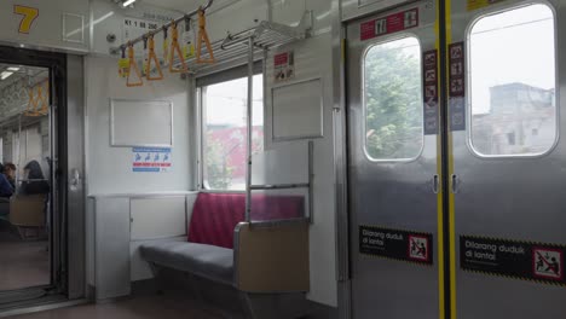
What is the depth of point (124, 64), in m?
5.121
